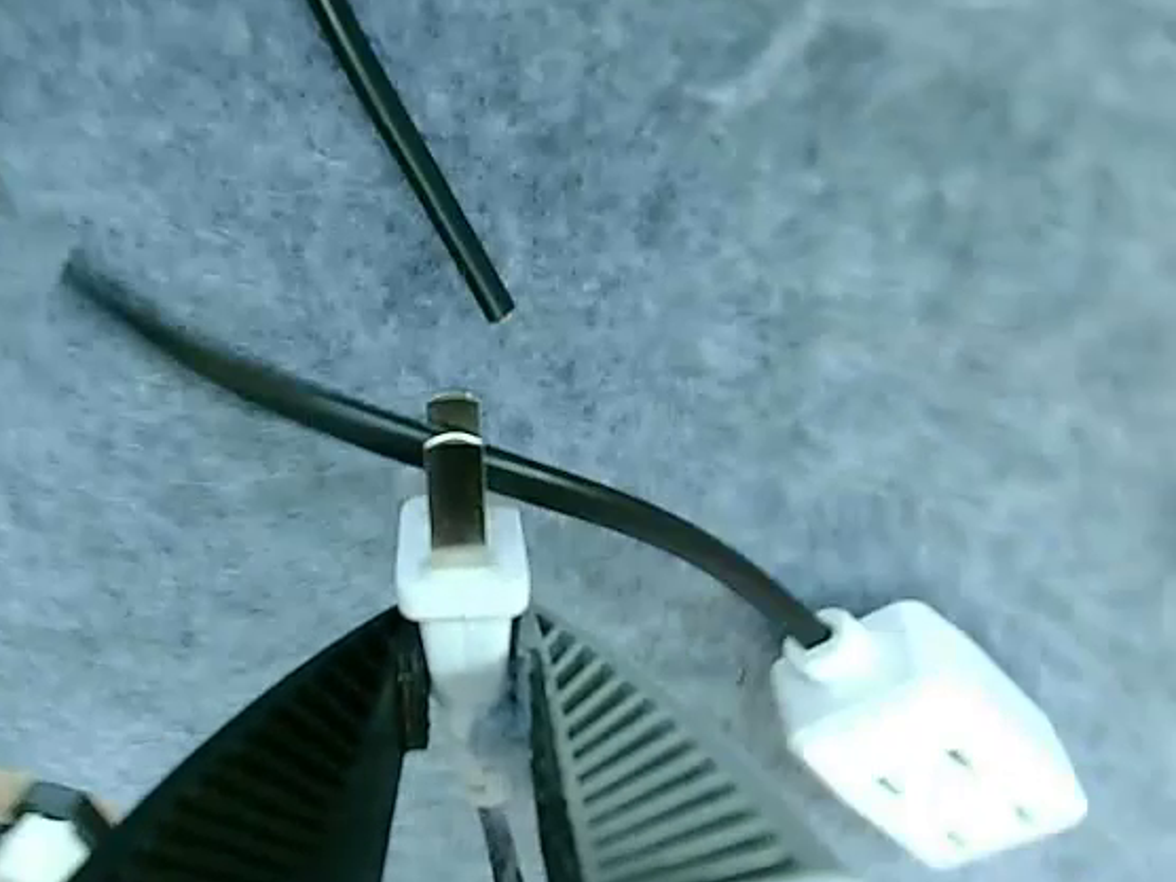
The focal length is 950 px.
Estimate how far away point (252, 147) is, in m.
0.139
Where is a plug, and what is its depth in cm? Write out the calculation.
Location: (902, 715)
Endpoints: (854, 809), (997, 667)
Apparent span = sqrt((997 - 854)^2 + (809 - 667)^2) = 202 px
Physical span: about 3.5 cm
Depth = focal length * physical span / apparent span = 950 * 3.5 / 202 = 16.5 cm
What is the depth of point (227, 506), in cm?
17.5
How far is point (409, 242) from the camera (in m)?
0.143
